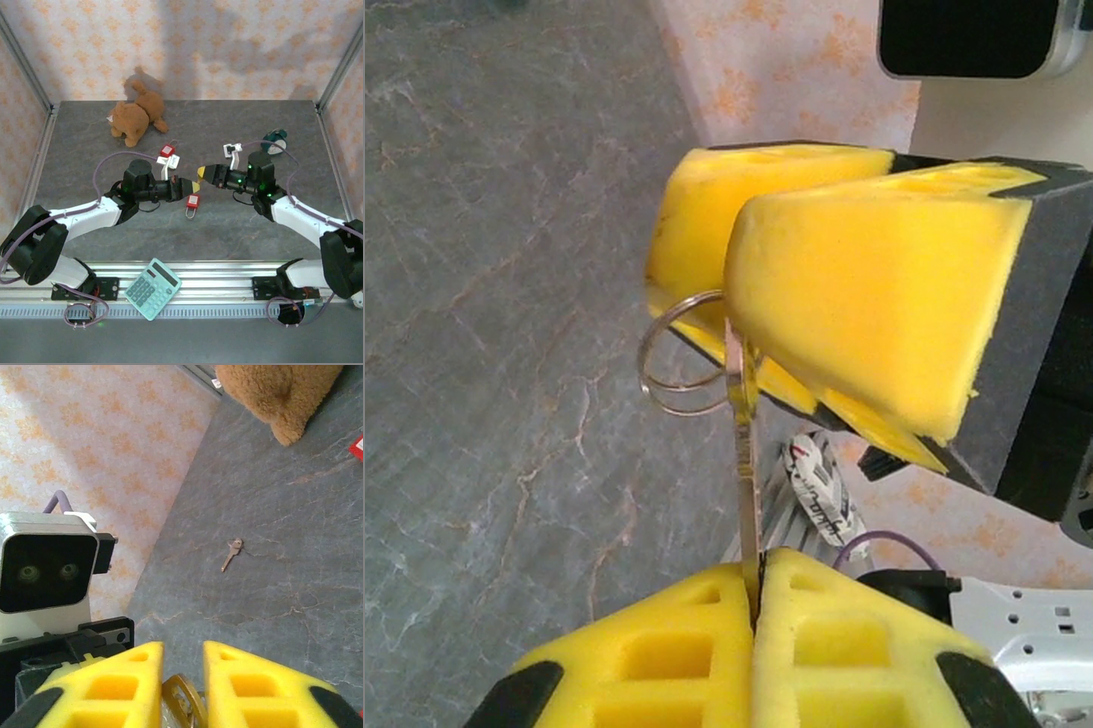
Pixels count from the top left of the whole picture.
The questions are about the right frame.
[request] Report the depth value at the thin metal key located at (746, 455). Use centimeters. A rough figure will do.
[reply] Around 9 centimeters
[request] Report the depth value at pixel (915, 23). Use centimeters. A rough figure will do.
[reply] Around 13 centimeters
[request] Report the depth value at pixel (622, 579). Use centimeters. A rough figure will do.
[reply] Around 34 centimeters
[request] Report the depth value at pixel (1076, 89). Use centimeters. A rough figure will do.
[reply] Around 13 centimeters
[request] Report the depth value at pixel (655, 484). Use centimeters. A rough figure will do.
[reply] Around 39 centimeters
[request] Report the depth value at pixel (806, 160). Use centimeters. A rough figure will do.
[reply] Around 11 centimeters
